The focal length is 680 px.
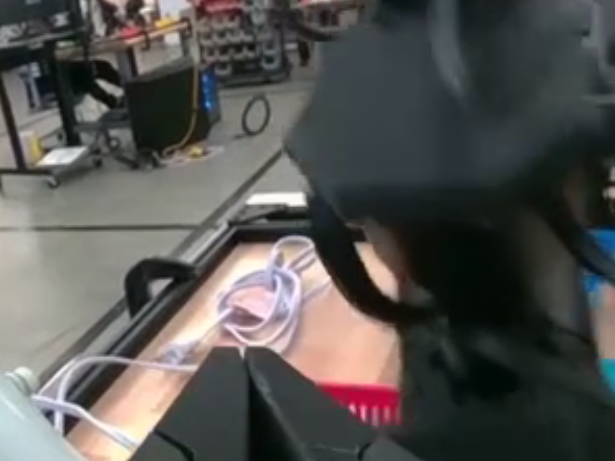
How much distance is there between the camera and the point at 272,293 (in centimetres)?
65.3

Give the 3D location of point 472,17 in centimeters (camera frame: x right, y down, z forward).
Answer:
(3.8, -5.0, 17.0)

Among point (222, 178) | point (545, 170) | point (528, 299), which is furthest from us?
point (222, 178)

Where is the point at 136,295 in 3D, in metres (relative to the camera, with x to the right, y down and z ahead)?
(-0.180, 0.068, 0.689)

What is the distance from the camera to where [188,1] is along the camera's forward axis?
16.977 feet

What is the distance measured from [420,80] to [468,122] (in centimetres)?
1.5

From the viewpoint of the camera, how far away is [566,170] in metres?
0.157

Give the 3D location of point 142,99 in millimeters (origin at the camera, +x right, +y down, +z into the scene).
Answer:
(-1063, -844, 4262)

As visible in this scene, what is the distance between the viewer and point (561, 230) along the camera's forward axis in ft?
0.597

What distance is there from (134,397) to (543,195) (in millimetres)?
436

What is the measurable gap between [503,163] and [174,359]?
1.481ft

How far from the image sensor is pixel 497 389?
0.196 metres

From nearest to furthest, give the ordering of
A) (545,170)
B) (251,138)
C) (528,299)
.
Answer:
(545,170) < (528,299) < (251,138)

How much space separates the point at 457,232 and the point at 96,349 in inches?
18.29

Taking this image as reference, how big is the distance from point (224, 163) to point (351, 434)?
13.697 feet

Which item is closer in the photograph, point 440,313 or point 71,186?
point 440,313

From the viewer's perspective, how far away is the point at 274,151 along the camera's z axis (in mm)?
4301

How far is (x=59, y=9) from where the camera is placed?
385.9 cm

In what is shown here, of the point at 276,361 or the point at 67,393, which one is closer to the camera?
the point at 276,361

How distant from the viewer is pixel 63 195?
157.79 inches

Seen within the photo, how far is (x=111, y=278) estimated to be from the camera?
2.802 meters

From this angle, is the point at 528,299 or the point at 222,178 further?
the point at 222,178

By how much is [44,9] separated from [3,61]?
39.2 centimetres
